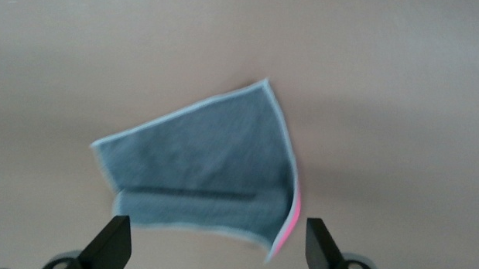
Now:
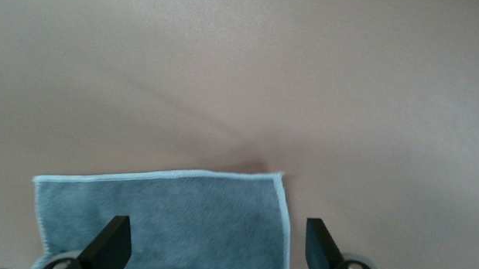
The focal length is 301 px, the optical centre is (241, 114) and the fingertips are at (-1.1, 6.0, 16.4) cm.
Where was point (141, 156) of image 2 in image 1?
[167, 101]
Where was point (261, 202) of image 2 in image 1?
[259, 106]
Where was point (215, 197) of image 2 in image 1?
[227, 113]
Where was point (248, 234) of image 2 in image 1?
[256, 132]
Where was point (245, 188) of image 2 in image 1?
[246, 99]
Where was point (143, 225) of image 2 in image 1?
[183, 149]
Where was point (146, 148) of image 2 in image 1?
[169, 94]
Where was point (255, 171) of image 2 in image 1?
[249, 84]
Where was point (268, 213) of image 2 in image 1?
[266, 112]
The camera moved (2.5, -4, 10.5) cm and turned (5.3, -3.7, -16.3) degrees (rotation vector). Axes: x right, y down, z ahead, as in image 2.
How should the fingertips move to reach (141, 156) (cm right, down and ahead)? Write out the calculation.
Same point in image 1: (167, 101)
Lens distortion: small
Without the rotation = (167, 101) rotated by (-5.3, 3.7, 16.3) degrees = (190, 111)
Disparity in x = 190 - 141 = 49 px
Pixels from centre = 190 - 241 = -51 px
Depth = (focal length * move right - pixels from centre * move ahead) / disparity = (301 * 2.5 - (-51) * 10.5) / 49 = (752.5 - (-535.5)) / 49 = 1288 / 49 = 26.3 cm
Right of the camera = (x - centre x) * depth / focal length = (141 - 241) * 26.3 / 301 = -8.7 cm
Down from the camera = (y - centre y) * depth / focal length = (156 - 114) * 26.3 / 301 = 3.7 cm
From the fingertips = (right, down, depth) - fingertips = (-8.7, 3.7, 26.3) - (-1.1, 6.0, 16.4) = (-7.6, -2.3, 9.9) cm
Between the fingers? no
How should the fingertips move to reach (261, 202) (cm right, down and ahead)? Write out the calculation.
Same point in image 1: (259, 106)
Lens distortion: small
Without the rotation = (259, 106) rotated by (-5.3, 3.7, 16.3) degrees = (276, 142)
Disparity in y = 142 - 202 = -60 px
Pixels from centre = 142 - 114 = 28 px
Depth = (focal length * move down - pixels from centre * move ahead) / disparity = (301 * (-4) - 28 * 10.5) / (-60) = (-1204 - 294) / (-60) = -1498 / (-60) = 25.0 cm
Right of the camera = (x - centre x) * depth / focal length = (261 - 241) * 25.0 / 301 = 1.7 cm
Down from the camera = (y - centre y) * depth / focal length = (202 - 114) * 25.0 / 301 = 7.3 cm
From the fingertips = (right, down, depth) - fingertips = (1.7, 7.3, 25.0) - (-1.1, 6.0, 16.4) = (2.8, 1.3, 8.6) cm
Between the fingers? no
